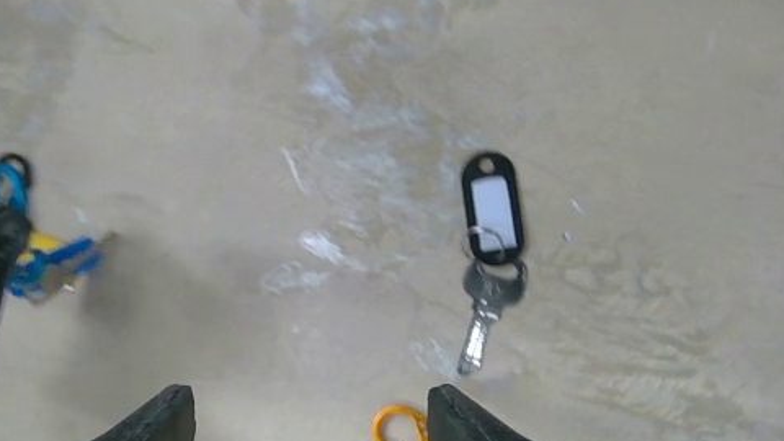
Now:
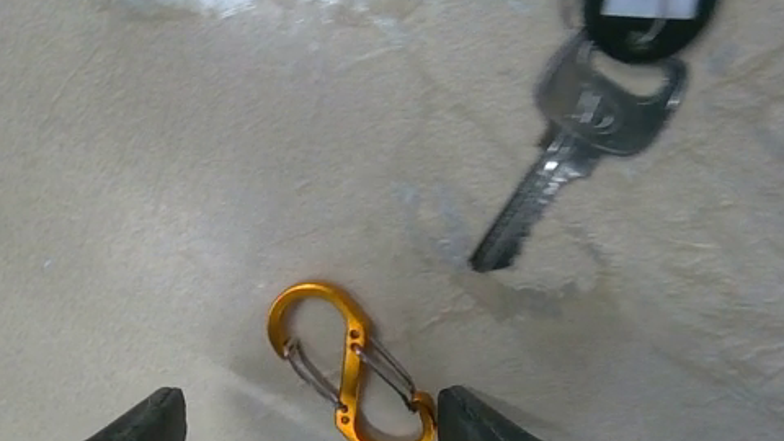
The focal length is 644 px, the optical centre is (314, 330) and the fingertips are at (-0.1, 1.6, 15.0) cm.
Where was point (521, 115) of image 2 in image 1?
[461, 298]
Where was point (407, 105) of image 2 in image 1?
[408, 306]
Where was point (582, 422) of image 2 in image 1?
out of view
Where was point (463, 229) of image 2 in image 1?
[450, 356]
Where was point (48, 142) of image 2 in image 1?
[229, 365]
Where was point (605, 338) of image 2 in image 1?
[537, 394]
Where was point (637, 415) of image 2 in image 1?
[569, 430]
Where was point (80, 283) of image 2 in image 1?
[256, 430]
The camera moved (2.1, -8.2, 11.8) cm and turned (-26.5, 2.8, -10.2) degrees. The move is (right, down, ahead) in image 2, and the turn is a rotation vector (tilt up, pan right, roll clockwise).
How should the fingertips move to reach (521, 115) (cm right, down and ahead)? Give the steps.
Match in image 1: (461, 298)
Lens distortion: small
With the camera's turn undone = (461, 298) rotated by (26.5, -2.8, 10.2) degrees = (478, 1)
Parallax in y = 1 - 115 = -114 px
Pixels from centre = 1 - 330 = -329 px
Depth = (focal length * move down - pixels from centre * move ahead) / parallax = (644 * (-8.2) - (-329) * 11.8) / (-114) = (-5280.8 - (-3882.2)) / (-114) = -1398.6 / (-114) = 12.3 cm
Right of the camera = (x - centre x) * depth / focal length = (521 - 314) * 12.3 / 644 = 4.0 cm
Down from the camera = (y - centre y) * depth / focal length = (115 - 330) * 12.3 / 644 = -4.1 cm
Offset = (right, down, depth) - fingertips = (4.0, -4.1, 12.3) - (-0.1, 1.6, 15.0) = (4.1, -5.7, -2.7) cm
Would closing now pinch that exact spot? no
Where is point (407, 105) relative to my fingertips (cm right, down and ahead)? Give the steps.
Match in image 1: (408, 306)
Lens distortion: small
With the camera's turn undone = (408, 306) rotated by (26.5, -2.8, 10.2) degrees = (418, -1)
Parallax in y = -1 - 105 = -106 px
Pixels from centre = -1 - 330 = -331 px
Depth = (focal length * move down - pixels from centre * move ahead) / parallax = (644 * (-8.2) - (-331) * 11.8) / (-106) = (-5280.8 - (-3905.8)) / (-106) = -1375 / (-106) = 13.0 cm
Right of the camera = (x - centre x) * depth / focal length = (407 - 314) * 13.0 / 644 = 1.9 cm
Down from the camera = (y - centre y) * depth / focal length = (105 - 330) * 13.0 / 644 = -4.5 cm
Offset = (right, down, depth) - fingertips = (1.9, -4.5, 13.0) - (-0.1, 1.6, 15.0) = (2.0, -6.1, -2.0) cm
Would closing now pinch that exact spot? no
